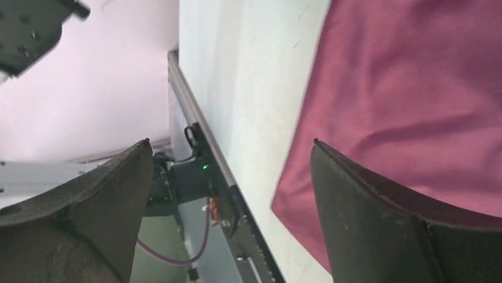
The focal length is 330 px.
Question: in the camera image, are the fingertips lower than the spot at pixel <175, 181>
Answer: No.

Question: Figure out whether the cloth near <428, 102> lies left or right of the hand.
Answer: Confirmed: right.

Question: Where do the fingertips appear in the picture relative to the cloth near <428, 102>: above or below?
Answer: In the picture, the fingertips are below the cloth near <428, 102>.

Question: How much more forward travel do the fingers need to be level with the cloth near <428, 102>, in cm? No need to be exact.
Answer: About 2 centimeters along the axis.

